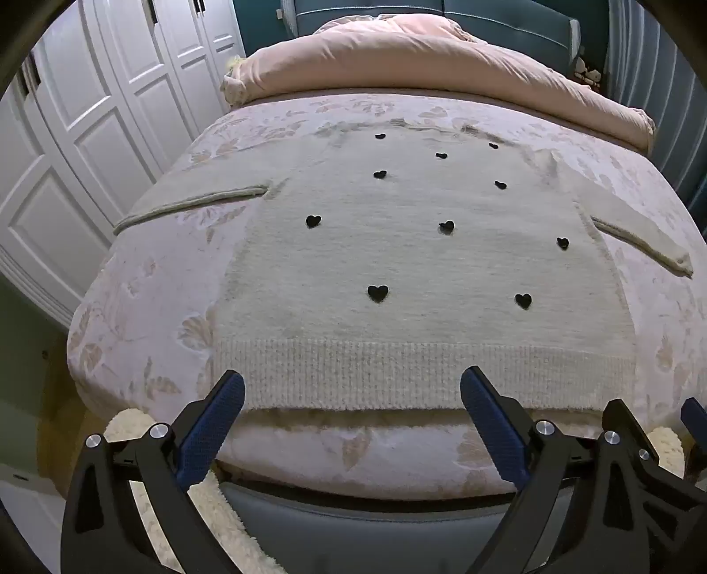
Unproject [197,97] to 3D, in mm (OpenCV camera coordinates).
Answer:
(-896, -1133, 1043)

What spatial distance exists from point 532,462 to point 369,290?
0.727 ft

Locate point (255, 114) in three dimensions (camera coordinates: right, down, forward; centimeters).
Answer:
(-27.3, -50.0, 59.0)

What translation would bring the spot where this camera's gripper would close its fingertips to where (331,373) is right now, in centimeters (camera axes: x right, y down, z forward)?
(-2.0, 3.2, 10.0)

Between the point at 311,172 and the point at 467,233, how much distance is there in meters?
0.253

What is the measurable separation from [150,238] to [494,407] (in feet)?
1.625

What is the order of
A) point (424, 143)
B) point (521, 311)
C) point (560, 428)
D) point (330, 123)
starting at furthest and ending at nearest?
point (330, 123), point (424, 143), point (521, 311), point (560, 428)

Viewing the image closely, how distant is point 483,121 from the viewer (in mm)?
494

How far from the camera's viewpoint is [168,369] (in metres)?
0.239

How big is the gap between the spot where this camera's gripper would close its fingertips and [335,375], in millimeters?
105

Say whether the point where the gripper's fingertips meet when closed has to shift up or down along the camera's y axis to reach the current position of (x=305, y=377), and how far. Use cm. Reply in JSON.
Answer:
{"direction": "down", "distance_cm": 3.6}

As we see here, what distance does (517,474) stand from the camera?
0.056m

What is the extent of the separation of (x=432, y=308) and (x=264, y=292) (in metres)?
0.172

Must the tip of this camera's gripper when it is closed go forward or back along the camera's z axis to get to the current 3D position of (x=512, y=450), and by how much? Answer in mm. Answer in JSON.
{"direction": "back", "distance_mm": 68}

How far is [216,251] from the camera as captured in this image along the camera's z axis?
1.045ft

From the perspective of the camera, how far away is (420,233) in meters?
0.302

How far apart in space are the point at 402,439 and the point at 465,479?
2.81 inches

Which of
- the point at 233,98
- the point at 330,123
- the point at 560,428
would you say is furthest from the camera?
the point at 233,98

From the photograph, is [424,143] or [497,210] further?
[424,143]

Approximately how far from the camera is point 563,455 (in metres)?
0.049

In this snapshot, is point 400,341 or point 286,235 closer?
point 400,341

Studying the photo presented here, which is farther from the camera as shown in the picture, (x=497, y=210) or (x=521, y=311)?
(x=497, y=210)

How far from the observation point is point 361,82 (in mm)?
630

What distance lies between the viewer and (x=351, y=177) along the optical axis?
1.228 feet

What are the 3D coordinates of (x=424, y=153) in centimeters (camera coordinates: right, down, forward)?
(11.8, -24.2, 40.5)

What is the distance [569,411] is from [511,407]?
7.95 inches

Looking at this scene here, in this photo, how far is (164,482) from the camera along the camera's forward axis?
0.141ft
